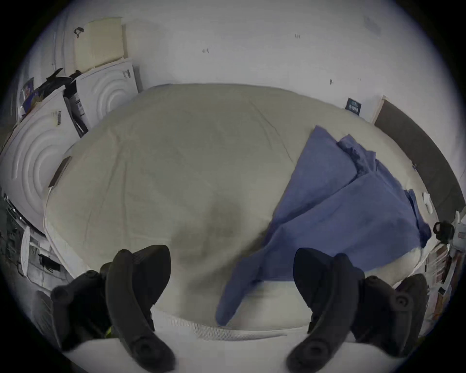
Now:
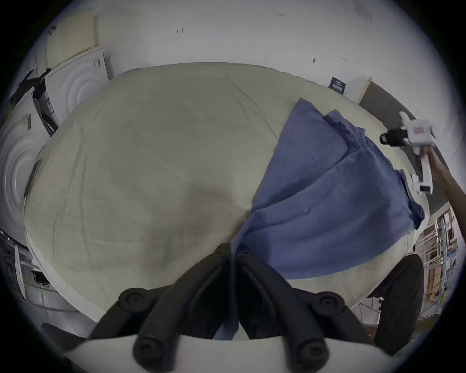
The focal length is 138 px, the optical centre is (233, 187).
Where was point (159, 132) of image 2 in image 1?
[194, 150]
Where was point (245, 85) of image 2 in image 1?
[267, 110]
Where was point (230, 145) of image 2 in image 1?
[255, 168]
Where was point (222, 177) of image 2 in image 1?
[247, 193]
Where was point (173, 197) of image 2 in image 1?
[208, 206]
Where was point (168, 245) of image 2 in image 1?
[201, 243]
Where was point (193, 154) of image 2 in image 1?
[224, 172]
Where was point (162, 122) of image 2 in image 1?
[197, 141]
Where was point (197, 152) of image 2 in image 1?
[228, 171]
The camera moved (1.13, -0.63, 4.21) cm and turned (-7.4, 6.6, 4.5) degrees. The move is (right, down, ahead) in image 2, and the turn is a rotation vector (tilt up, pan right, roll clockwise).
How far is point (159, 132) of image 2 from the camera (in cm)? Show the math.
Same point in image 1: (194, 150)
Lens distortion: too large to triangulate
Depth ~ 20.0 cm
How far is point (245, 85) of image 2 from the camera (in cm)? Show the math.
Same point in image 1: (267, 110)
Lens distortion: too large to triangulate
Depth ~ 36.3 cm
